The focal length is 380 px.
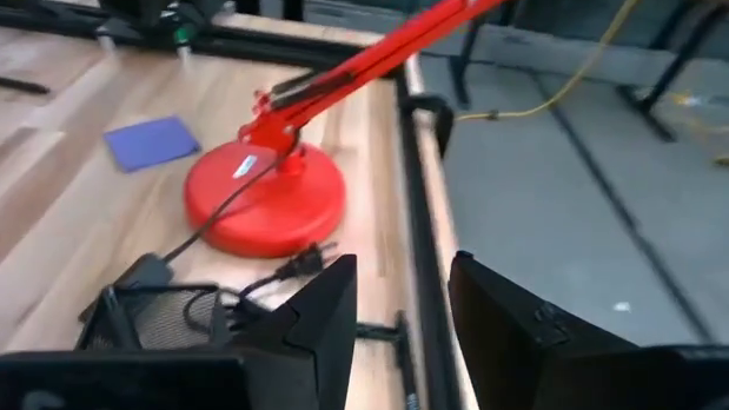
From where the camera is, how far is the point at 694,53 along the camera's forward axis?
8.025 ft

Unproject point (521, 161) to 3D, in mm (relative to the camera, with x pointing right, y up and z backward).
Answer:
(838, 230, -2021)

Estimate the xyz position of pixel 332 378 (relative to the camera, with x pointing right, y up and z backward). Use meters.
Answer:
(-0.006, -0.032, -0.069)

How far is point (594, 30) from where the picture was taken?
3.418m

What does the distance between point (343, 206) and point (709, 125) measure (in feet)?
11.506

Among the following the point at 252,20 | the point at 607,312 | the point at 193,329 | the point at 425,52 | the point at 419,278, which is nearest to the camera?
the point at 193,329

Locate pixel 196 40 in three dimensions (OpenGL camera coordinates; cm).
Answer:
(-24.8, 24.2, -56.3)

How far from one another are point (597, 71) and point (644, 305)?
2.379m

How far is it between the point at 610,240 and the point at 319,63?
1.641m

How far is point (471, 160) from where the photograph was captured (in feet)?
6.443

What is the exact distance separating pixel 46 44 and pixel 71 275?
0.428 m

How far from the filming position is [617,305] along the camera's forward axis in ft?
4.649

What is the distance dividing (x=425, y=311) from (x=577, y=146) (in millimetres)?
2326

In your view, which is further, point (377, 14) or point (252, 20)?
point (377, 14)

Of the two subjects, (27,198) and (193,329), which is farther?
(27,198)

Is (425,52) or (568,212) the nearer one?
(568,212)

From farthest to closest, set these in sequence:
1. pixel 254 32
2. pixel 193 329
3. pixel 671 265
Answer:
1. pixel 671 265
2. pixel 254 32
3. pixel 193 329

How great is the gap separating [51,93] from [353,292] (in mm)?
538

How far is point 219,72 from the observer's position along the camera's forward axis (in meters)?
0.546

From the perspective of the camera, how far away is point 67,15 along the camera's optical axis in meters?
0.554

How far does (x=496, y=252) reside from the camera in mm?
1526

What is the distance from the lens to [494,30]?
347.1 centimetres

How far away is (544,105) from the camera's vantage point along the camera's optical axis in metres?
2.544
